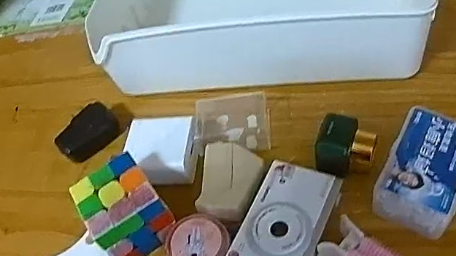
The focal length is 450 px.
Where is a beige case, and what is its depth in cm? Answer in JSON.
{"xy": [226, 181], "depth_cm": 33.5}
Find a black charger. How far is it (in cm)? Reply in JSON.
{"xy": [87, 131], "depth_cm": 40.8}
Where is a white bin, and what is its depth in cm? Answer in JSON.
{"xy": [265, 20], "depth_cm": 33.8}
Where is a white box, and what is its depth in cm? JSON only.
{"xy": [160, 148], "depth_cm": 36.1}
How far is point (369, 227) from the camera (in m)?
0.306
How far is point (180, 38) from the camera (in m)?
0.369
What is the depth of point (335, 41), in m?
0.345
